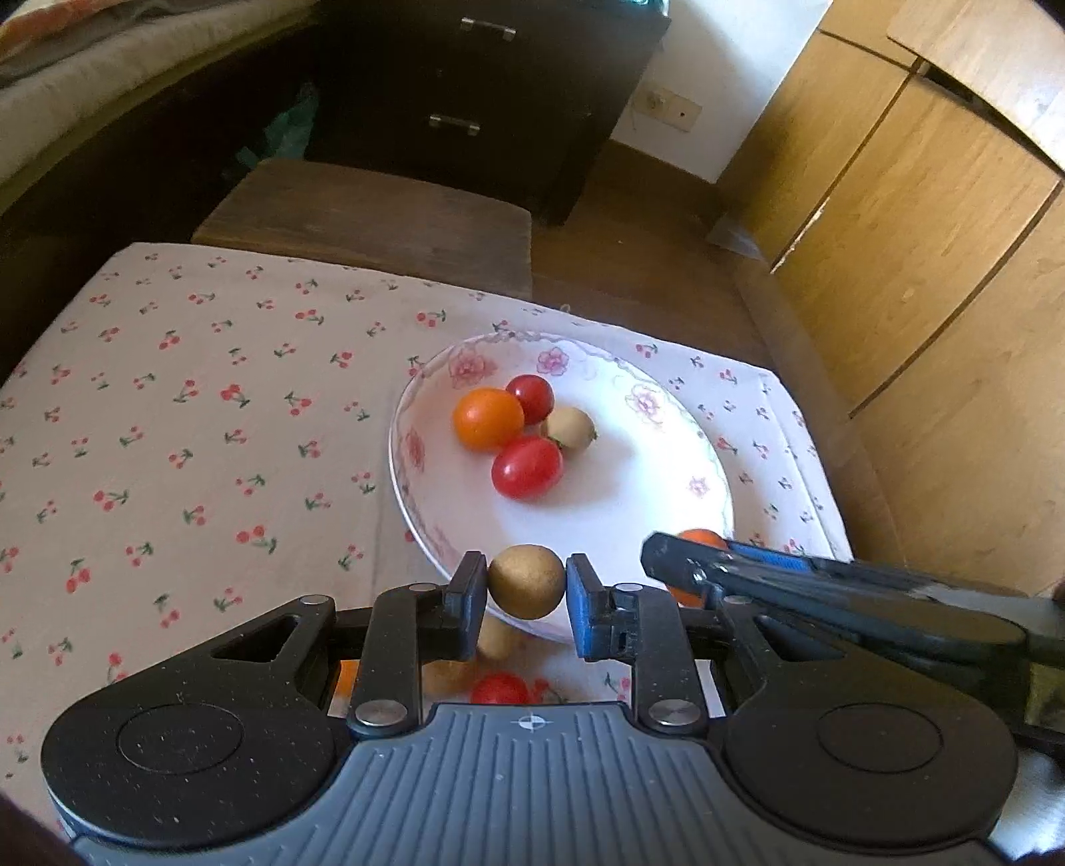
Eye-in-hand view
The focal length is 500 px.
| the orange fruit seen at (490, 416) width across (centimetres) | 3.7 |
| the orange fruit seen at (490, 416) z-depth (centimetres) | 24.9 |
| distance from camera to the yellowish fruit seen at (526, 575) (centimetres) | 14.1 |
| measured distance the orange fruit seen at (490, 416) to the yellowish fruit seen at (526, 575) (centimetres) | 12.2 |
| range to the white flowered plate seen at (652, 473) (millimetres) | 294 |
